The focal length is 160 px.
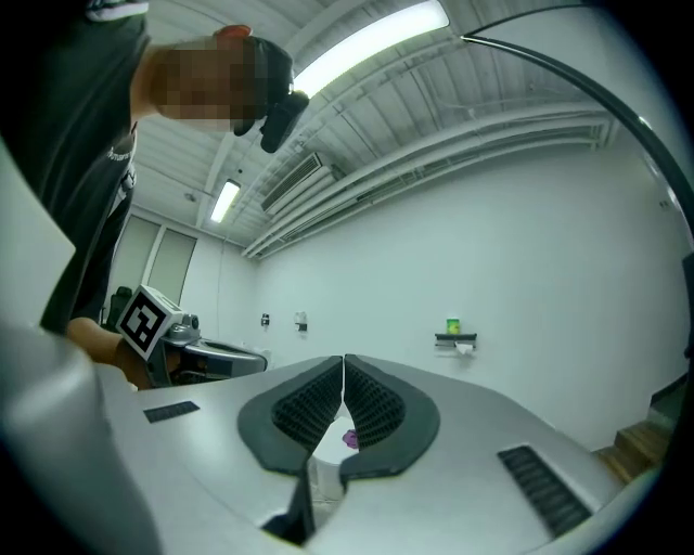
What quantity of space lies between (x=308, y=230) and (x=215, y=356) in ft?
8.833

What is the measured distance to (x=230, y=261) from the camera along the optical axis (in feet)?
11.780

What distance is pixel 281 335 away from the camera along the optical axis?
8.306ft

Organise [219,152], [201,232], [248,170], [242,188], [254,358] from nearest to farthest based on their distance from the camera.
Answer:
[254,358]
[219,152]
[248,170]
[242,188]
[201,232]

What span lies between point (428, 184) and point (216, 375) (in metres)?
2.074

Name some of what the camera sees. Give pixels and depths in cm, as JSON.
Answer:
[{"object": "paper holder", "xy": [455, 339], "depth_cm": 98.5}]

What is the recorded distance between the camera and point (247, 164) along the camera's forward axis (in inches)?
69.80

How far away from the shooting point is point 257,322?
10.759ft

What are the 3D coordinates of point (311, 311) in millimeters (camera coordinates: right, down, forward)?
(-437, 507, 2184)

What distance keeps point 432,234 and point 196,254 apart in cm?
453.9

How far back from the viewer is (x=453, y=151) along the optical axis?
1.077 metres

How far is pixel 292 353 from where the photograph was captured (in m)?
2.232

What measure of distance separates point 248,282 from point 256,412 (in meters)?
4.438

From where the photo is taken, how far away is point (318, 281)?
226.6 centimetres

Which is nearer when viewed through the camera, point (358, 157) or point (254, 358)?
point (254, 358)

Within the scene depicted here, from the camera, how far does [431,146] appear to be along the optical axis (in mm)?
1288

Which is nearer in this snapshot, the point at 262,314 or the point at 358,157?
the point at 358,157

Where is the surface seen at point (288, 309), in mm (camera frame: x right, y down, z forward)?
(-894, 570, 2570)
